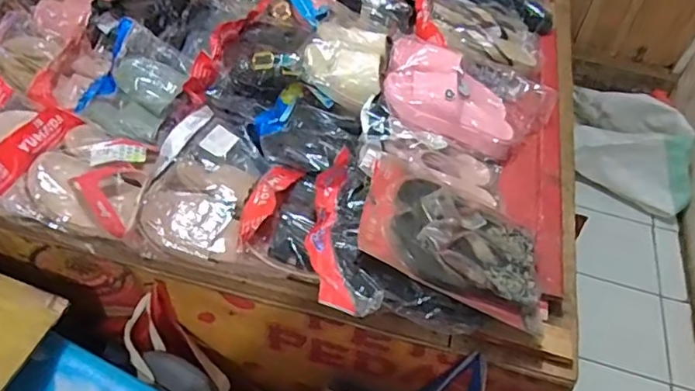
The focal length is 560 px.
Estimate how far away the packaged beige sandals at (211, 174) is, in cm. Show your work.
Edges: (226, 115), (175, 251)
Actual size ~ 21.3 cm
Size in the image = sqrt((226 - 175)**2 + (251 - 115)**2) = 145 px
Depth = focal length * actual size / size in the image = 560 * 21.3 / 145 = 82.3 cm
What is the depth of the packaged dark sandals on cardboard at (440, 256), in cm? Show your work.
Edges: (362, 211), (546, 307)
Actual size ~ 29.6 cm
Size in the image = sqrt((546 - 362)**2 + (307 - 211)**2) = 208 px
Depth = focal length * actual size / size in the image = 560 * 29.6 / 208 = 79.7 cm
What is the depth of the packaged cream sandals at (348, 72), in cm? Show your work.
Edges: (353, 27), (353, 111)
Actual size ~ 15.1 cm
Size in the image = 111 - 27 = 84 px
Depth = focal length * actual size / size in the image = 560 * 15.1 / 84 = 100.7 cm
